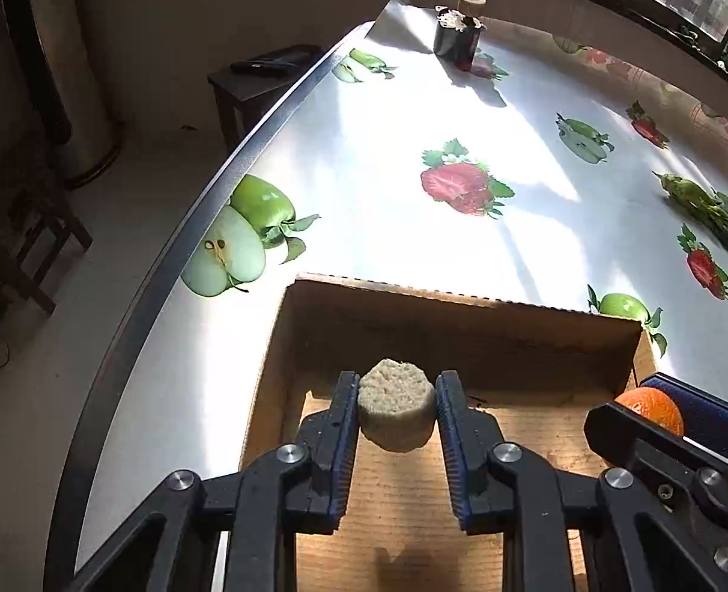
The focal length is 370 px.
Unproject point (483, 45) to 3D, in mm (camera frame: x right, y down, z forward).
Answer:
(159, -349, 409)

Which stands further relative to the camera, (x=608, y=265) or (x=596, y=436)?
(x=608, y=265)

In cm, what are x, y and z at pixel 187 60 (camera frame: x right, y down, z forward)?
(-71.0, -89.5, 110.0)

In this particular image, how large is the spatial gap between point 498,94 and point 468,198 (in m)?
0.20

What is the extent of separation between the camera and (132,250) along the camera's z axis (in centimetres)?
112.5

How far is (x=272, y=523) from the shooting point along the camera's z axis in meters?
0.06

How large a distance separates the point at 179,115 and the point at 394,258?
5.192 ft

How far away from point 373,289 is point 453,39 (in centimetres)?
38.0

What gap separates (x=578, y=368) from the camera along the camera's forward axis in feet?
0.62

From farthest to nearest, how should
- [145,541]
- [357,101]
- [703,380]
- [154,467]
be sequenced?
1. [357,101]
2. [703,380]
3. [154,467]
4. [145,541]

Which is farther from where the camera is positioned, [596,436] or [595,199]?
[595,199]

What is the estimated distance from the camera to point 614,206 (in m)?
0.27

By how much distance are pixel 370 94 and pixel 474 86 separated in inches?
5.11

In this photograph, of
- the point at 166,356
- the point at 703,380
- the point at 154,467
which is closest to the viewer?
the point at 154,467

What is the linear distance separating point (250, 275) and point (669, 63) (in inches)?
51.26

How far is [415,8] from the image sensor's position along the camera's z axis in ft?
1.31

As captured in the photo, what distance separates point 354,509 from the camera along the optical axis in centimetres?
15.1

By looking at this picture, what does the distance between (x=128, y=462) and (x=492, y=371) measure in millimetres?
192

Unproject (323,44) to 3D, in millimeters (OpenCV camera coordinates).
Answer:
(-152, -813, 1000)

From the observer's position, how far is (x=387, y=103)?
1.059 feet

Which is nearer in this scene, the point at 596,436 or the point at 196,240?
the point at 596,436

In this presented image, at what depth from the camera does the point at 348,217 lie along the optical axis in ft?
0.80

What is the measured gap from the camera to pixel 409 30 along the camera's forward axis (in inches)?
15.35
